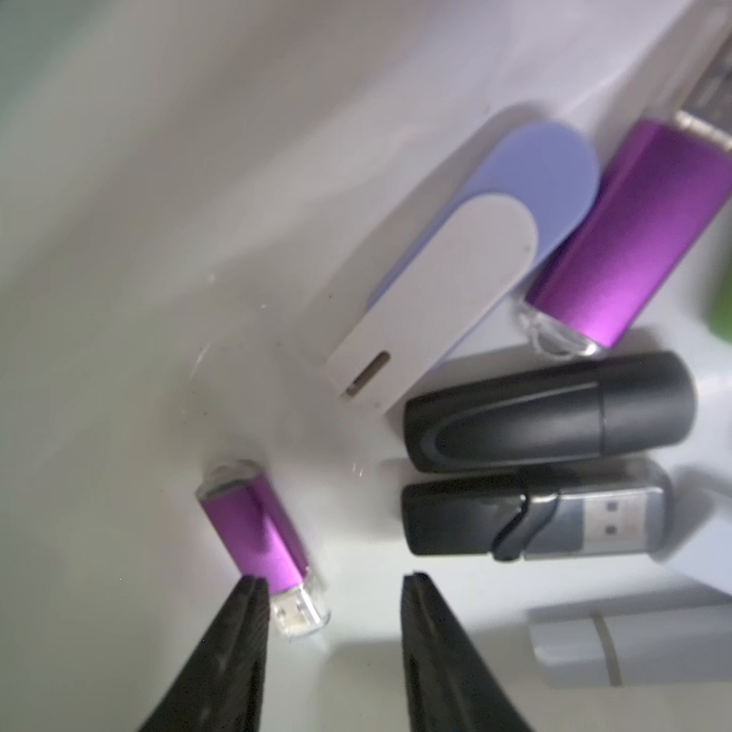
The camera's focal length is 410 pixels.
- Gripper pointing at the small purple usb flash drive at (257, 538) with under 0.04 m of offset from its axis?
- yes
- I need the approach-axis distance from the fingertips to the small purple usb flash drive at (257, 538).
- about 19 mm
